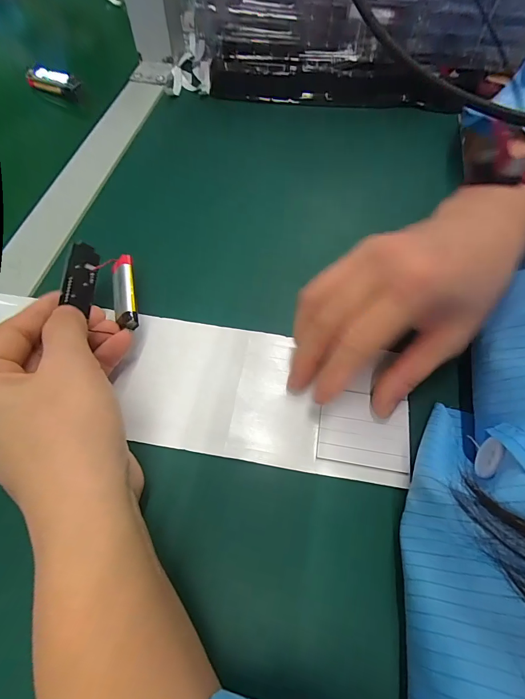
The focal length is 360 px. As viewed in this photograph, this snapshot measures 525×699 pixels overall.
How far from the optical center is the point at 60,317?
0.178 m

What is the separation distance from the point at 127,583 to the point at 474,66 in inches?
19.46

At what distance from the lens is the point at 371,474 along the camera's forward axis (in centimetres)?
18.8

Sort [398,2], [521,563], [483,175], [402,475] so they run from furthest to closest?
[398,2] → [483,175] → [402,475] → [521,563]

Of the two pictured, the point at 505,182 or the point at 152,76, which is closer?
the point at 505,182

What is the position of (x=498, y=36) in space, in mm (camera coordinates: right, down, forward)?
(216, -287, 328)

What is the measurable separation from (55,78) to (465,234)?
0.425 metres

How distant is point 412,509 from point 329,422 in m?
0.059

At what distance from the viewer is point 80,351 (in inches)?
6.19

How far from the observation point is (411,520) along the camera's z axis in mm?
158

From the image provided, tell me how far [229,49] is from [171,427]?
377mm

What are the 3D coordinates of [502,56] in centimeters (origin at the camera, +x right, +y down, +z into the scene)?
(23.0, -28.1, 34.3)

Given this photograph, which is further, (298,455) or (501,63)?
(501,63)

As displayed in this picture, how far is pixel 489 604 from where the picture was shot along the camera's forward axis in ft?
0.417

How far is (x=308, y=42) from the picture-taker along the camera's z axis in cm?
33.8

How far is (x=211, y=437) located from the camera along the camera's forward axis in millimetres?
196

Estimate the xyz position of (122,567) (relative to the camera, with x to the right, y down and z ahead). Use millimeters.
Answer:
(-48, 75, 124)

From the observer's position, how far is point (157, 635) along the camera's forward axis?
11.9 centimetres

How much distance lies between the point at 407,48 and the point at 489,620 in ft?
1.441

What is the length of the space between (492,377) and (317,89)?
32.9 centimetres

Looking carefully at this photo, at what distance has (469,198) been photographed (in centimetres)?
20.9

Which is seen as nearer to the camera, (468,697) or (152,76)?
(468,697)

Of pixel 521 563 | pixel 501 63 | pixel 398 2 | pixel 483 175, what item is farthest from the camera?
pixel 501 63
